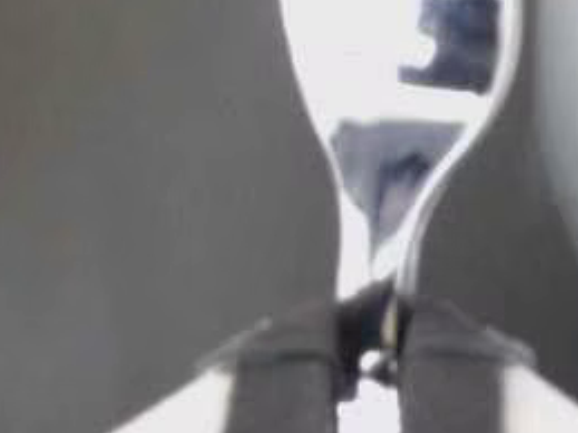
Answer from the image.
<question>Would pixel [90, 235] be more than 0.28 m from the camera in this shot? Reply YES or NO.</question>
<answer>YES.</answer>
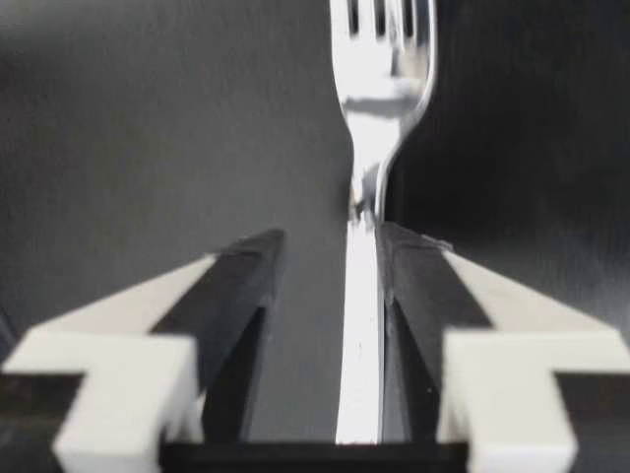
<question>Would pixel [334, 53] be more than 0.08 m from the camera in this shot? Reply YES or NO.</question>
<answer>YES.</answer>
